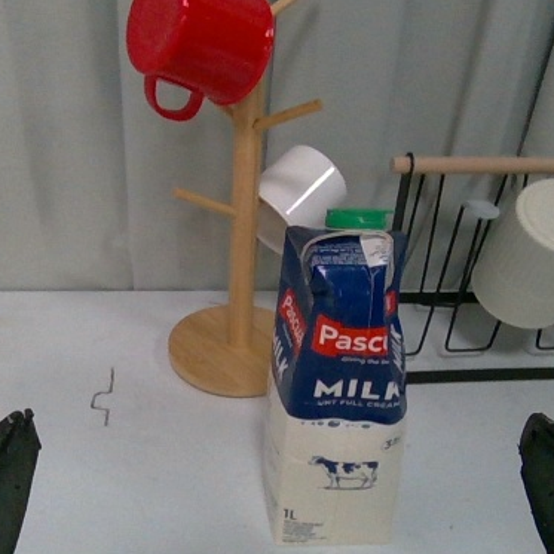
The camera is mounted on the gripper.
How far must you still advance to be level with the wooden mug tree? In centimetres, please. Return JSON.
Answer: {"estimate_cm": 35.0}
How far must you still advance to be level with the white mug at (551, 242)? In centimetres, please. Return JSON.
Answer: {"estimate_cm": 29.2}
How far must you still advance to be level with the cup at (199, 34)? In centimetres, please. Return JSON.
Answer: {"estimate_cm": 28.8}
Up or down in my own frame, to aim at the cup at (199, 34)? Return JSON.
Answer: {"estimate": "up"}
Please report the left/right offset of the wooden mug tree from the gripper. In centimetres, please. Return JSON. Positive means right.
Answer: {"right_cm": -0.4}
How far must I translate sideways so my jaws align with the white mug at (551, 242)? In centimetres, please. Return JSON. Count right as positive.
Answer: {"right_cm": 22.5}
Is the cup at (199, 34) located at the right of the gripper, in this picture? Return JSON.
Answer: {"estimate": false}
